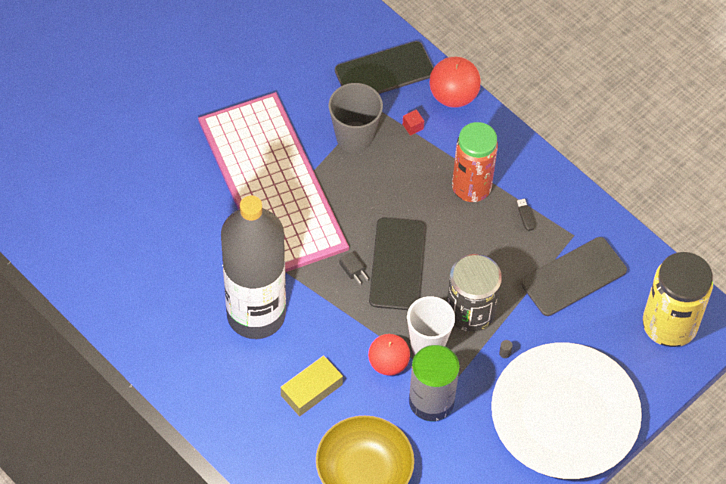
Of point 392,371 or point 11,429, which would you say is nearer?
point 392,371

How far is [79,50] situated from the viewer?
326.8 cm

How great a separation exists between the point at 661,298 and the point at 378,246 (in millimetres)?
441

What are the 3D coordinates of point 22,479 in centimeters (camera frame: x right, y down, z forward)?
(-59.2, 41.3, 356.9)

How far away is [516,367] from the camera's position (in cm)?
298.6

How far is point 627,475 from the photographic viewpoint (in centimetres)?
368.1

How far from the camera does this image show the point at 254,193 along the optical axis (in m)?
3.122

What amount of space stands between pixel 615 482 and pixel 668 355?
2.309 feet

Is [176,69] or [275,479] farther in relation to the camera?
[176,69]

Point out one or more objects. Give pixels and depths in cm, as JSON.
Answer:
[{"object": "plug", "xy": [352, 266], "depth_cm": 305.9}, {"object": "jar", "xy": [474, 162], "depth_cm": 303.8}]

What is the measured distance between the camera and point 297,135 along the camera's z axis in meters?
3.197

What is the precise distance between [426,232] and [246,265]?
388 millimetres

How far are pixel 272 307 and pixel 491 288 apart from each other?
31.5cm

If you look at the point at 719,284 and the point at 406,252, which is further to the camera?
the point at 719,284

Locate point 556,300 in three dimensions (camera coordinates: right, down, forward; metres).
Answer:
(0.287, 0.087, 3.052)

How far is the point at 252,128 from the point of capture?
10.434 feet

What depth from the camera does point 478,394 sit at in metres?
2.982

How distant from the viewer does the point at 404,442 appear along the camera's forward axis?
2.908m
